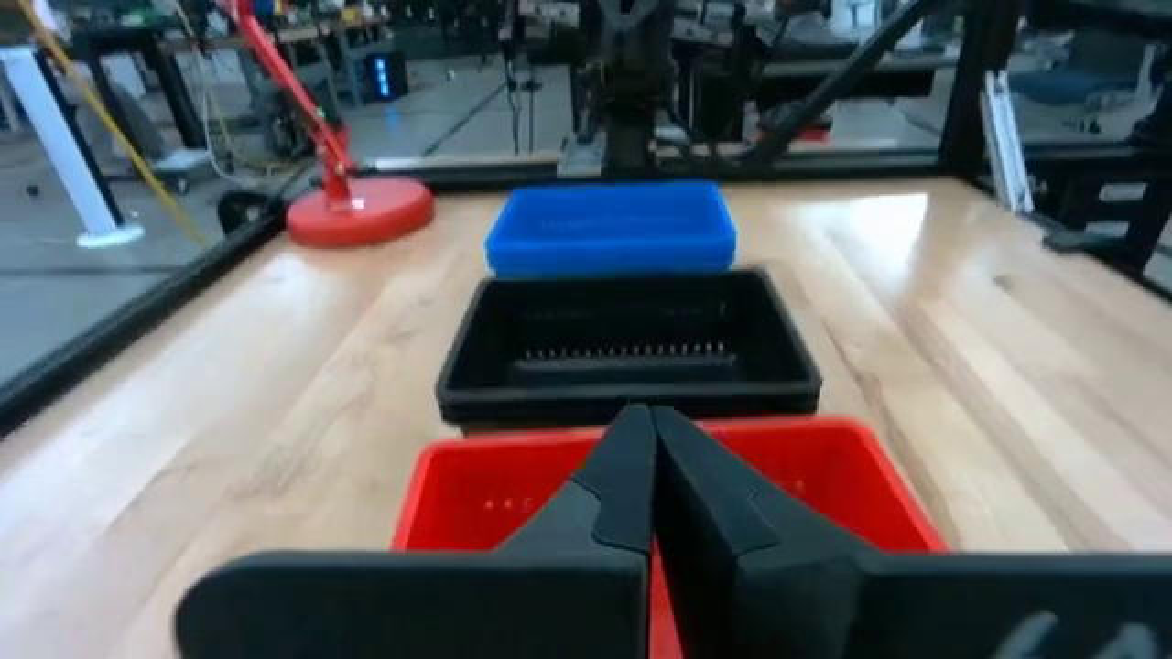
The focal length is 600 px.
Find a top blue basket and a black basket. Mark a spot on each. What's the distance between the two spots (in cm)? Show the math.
Top blue basket: pixel (572, 213), depth ~ 45.0 cm
Black basket: pixel (575, 346), depth ~ 34.0 cm
Gap in the image plane ~ 9.9 cm
Depth gap = 45.0 - 34.0 = 11.0 cm
Straight-line distance = sqrt(gap in the image plane**2 + depth gap**2) = sqrt(9.9**2 + 11.0**2) = 14.8 cm
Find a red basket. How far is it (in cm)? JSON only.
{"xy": [486, 478], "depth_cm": 20.7}
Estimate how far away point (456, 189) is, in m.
0.687
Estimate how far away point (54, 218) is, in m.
3.377
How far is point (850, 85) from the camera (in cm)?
61.3
